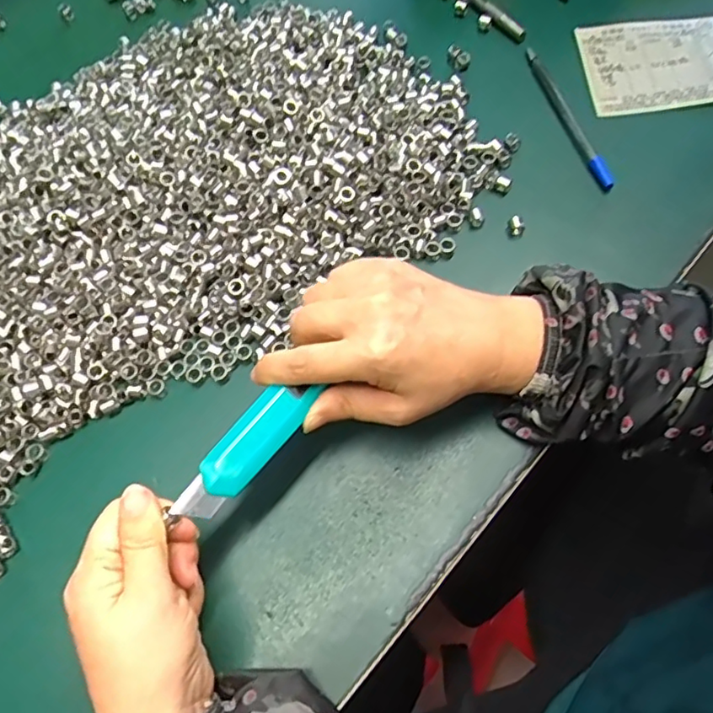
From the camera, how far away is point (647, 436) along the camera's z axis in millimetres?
323

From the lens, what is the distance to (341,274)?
0.314 metres

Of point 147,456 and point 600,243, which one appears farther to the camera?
point 600,243

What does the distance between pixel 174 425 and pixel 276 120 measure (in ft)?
0.745

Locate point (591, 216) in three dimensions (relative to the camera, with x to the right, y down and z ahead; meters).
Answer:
(0.161, -0.096, 0.396)

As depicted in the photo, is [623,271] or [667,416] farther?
[623,271]

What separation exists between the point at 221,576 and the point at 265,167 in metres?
0.267

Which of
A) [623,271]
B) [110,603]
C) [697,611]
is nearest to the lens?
[110,603]

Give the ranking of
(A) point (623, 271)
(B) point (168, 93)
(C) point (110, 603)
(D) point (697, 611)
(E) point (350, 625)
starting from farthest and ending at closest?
(B) point (168, 93) > (A) point (623, 271) > (D) point (697, 611) > (E) point (350, 625) > (C) point (110, 603)

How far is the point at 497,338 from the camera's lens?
0.291m

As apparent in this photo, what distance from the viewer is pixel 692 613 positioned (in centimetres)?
34.1

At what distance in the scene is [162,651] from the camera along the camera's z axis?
24.1 cm

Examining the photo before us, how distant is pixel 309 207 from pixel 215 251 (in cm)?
6.9

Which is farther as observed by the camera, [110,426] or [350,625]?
[110,426]

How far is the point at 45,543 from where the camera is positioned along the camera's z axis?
334 millimetres

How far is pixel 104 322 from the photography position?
364 millimetres

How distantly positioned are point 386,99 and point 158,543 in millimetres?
346

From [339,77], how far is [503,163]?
0.145 meters

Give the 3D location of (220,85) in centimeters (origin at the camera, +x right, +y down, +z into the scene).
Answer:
(-10.4, -20.7, 44.3)

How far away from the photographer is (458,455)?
1.090 ft

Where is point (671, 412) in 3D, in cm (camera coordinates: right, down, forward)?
(16.5, 2.9, 30.4)

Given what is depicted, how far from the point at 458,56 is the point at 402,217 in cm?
16.1

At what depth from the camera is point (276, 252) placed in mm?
379
